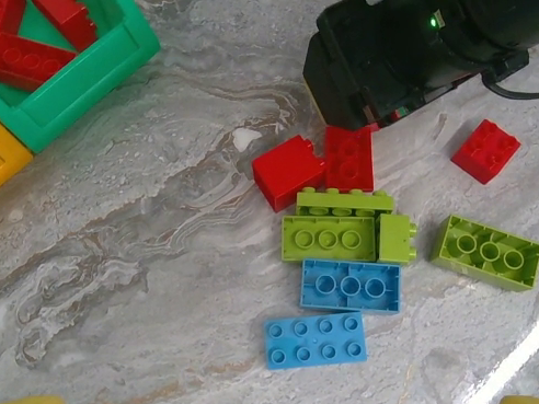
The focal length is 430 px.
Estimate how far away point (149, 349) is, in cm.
29.4
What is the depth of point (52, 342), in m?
0.30
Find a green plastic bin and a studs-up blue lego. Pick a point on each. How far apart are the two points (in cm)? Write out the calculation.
Green plastic bin: at (41, 115), depth ~ 28.9 cm
Studs-up blue lego: at (323, 339), depth ~ 27.5 cm
Gap in the image plane ~ 24.2 cm
Depth gap = 28.9 - 27.5 = 1.4 cm
Distance = sqrt(gap in the image plane**2 + depth gap**2) = sqrt(24.2**2 + 1.4**2) = 24.2 cm
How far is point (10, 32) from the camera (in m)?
0.34
